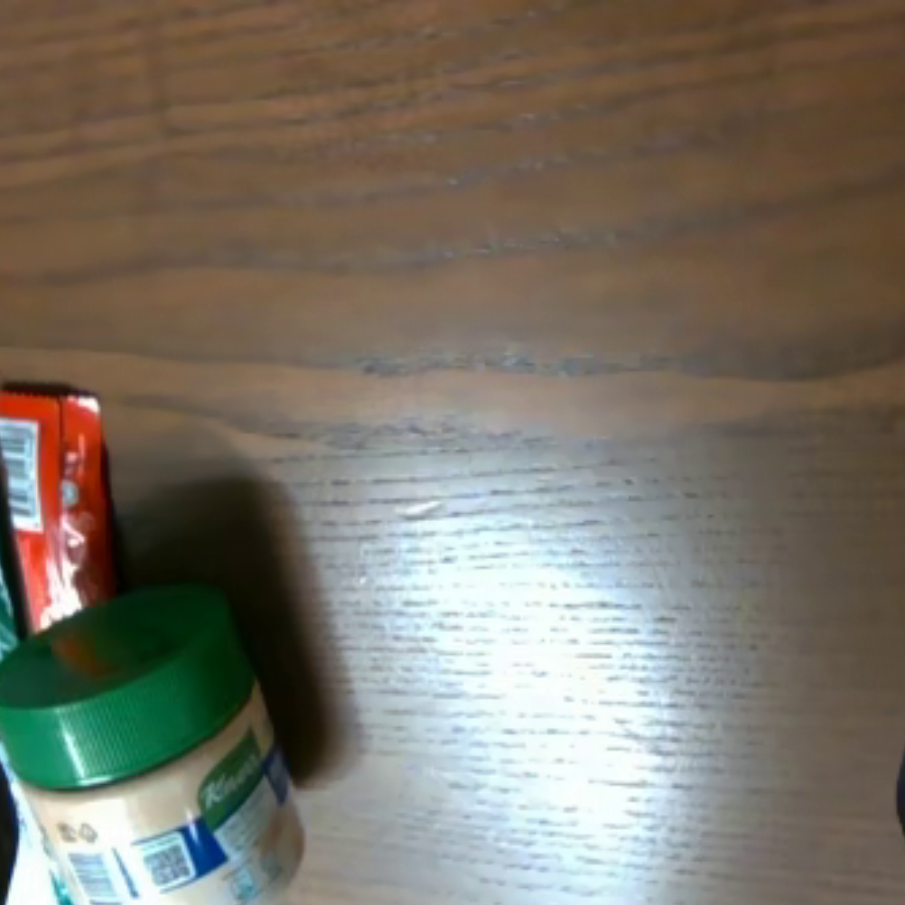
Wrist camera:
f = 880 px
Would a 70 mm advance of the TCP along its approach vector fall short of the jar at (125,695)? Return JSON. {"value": true}
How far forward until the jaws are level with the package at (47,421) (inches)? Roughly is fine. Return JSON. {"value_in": 6}
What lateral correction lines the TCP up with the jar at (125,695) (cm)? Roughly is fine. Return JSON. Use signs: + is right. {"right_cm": -7}
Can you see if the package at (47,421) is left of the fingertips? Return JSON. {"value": true}
